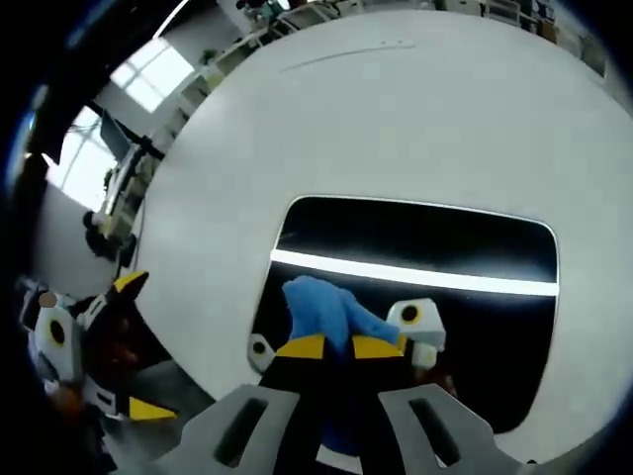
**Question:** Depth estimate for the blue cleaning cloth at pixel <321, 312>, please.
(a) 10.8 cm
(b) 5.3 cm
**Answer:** (a) 10.8 cm

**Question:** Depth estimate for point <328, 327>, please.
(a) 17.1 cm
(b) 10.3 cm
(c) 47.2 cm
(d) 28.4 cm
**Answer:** (b) 10.3 cm

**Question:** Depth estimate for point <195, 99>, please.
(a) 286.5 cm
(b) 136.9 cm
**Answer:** (a) 286.5 cm

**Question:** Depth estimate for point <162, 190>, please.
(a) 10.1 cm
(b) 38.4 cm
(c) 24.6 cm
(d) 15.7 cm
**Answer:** (b) 38.4 cm

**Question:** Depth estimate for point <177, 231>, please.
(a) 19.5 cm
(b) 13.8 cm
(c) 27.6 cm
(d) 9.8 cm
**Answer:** (c) 27.6 cm

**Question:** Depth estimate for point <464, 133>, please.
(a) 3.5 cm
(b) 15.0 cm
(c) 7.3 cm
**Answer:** (b) 15.0 cm

